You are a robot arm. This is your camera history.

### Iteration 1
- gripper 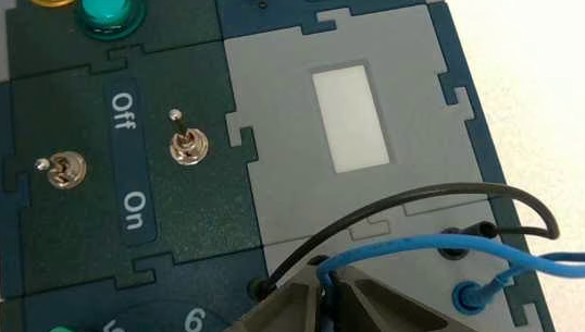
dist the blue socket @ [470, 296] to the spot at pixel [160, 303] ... 0.123 meters
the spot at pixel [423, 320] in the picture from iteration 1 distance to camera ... 0.091 meters

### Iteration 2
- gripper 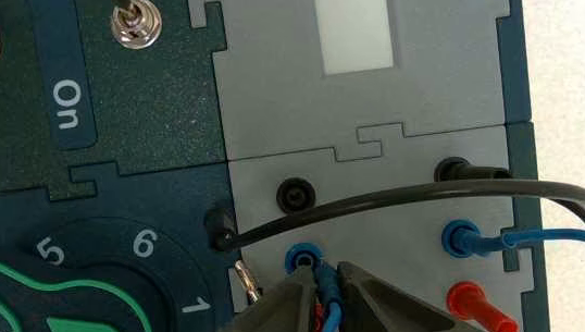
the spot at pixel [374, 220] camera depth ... 0.162 meters
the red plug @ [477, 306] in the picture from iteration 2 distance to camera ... 0.150 meters
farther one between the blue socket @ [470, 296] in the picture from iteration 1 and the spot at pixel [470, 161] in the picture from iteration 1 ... The spot at pixel [470, 161] in the picture from iteration 1
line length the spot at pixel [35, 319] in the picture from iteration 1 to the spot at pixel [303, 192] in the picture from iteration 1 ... 0.120 meters
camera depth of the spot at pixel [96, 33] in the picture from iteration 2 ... 0.157 meters
